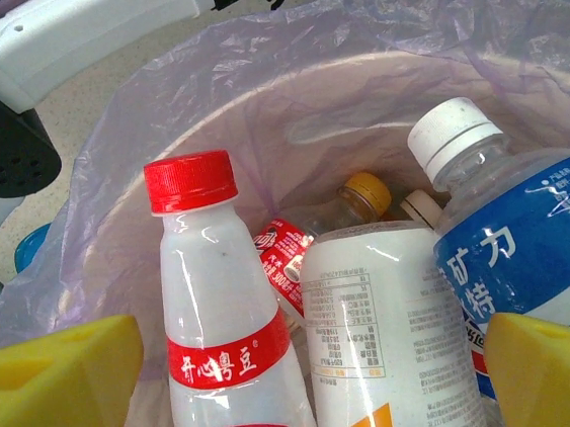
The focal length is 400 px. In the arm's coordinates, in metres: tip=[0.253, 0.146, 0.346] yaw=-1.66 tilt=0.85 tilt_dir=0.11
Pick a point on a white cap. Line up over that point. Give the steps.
White cap: at (454, 140)
Going straight down, the gripper lands at: (334, 336)
Gap right in the picture: about 0.046 m
Gap up in the picture: about 0.071 m
Picture right, in the arm's axes = (cos(yaw), sin(yaw)) = (cos(-1.66), sin(-1.66)) = (-0.089, -0.996)
Picture up, in the arm's axes = (-sin(yaw), cos(yaw)) = (0.996, -0.089)
Move = gap right * picture right + gap up * picture up = 0.046 * (-0.089, -0.996) + 0.071 * (0.996, -0.089) = (0.067, -0.052) m
Target = tip + move = (0.253, 0.146) + (0.067, -0.052) = (0.320, 0.094) m
Distance to move = sqrt(0.067^2 + (-0.052)^2) = 0.085 m
Lined up to begin with (within 0.02 m)? 0.085 >= 0.02, so no
